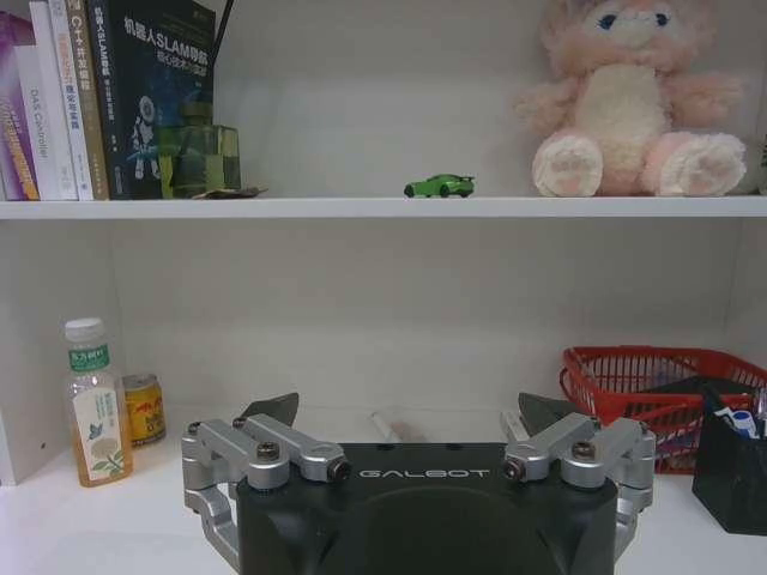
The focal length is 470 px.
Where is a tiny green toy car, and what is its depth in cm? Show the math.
Location: (440, 185)
Edge pixels: (405, 186), (475, 186)
Apparent span = 475 - 405 = 70 px
Real span ≈ 7.8 cm
Distance = focal length × real span / apparent span = 470 × 7.8 / 70 = 52.4 cm
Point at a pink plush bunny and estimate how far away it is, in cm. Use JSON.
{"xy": [634, 101], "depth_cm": 52.8}
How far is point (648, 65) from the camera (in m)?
0.54
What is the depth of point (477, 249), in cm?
70.9
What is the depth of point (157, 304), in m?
0.77
